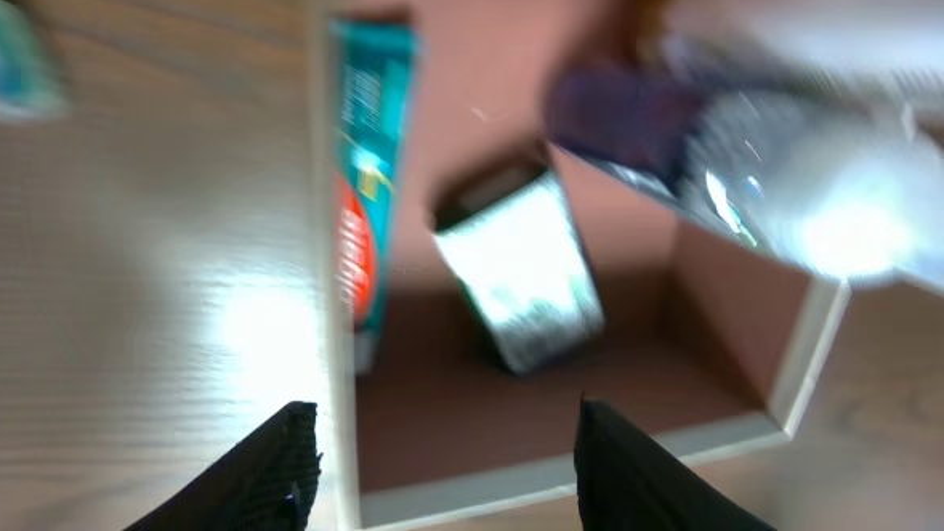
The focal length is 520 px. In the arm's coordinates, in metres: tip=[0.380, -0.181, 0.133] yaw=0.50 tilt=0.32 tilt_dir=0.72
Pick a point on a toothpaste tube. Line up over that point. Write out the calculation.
Toothpaste tube: at (375, 47)
Going straight down, the gripper lands at: (336, 211)
Gap right in the picture ≈ 0.020 m
Gap up in the picture ≈ 0.061 m
Picture right, in the arm's axes = (cos(yaw), sin(yaw)) = (cos(0.50), sin(0.50)) = (0.878, 0.479)
Picture up, in the arm's axes = (-sin(yaw), cos(yaw)) = (-0.479, 0.878)
Move = gap right * picture right + gap up * picture up = 0.020 * (0.878, 0.479) + 0.061 * (-0.479, 0.878) = (-0.012, 0.063) m
New position = tip + move = (0.380, -0.181) + (-0.012, 0.063) = (0.368, -0.118) m
Length of the move = sqrt((-0.012)^2 + 0.063^2) = 0.064 m
Lined up already (within 0.02 m)? 0.064 >= 0.02, so no
